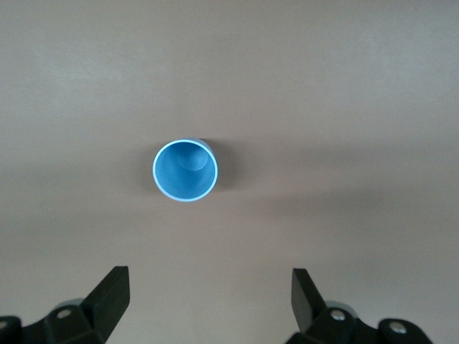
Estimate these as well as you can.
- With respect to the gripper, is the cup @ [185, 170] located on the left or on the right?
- Confirmed: left.
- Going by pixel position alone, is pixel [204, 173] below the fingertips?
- No.
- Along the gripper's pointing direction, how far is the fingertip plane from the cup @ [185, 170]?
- Roughly 28.2 cm ahead of the tips.
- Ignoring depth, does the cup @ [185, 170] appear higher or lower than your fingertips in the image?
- The cup @ [185, 170] is higher in the image.
